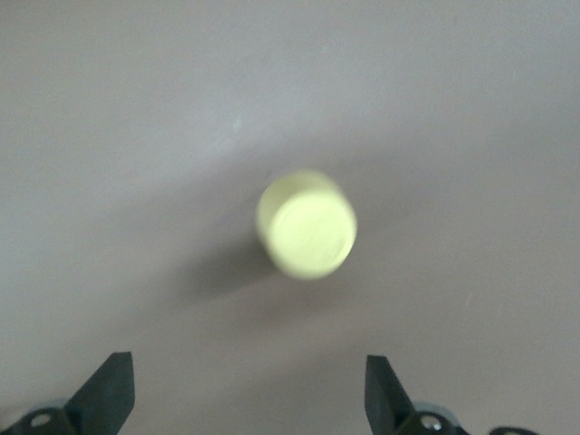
camera proximity the point at (78, 162) vs the point at (523, 346) = the point at (78, 162)
the point at (432, 135) camera depth = 340 millimeters
farther from camera (the point at (69, 318) vs the point at (291, 191)) = the point at (69, 318)
the point at (338, 138) depth value = 335 millimeters
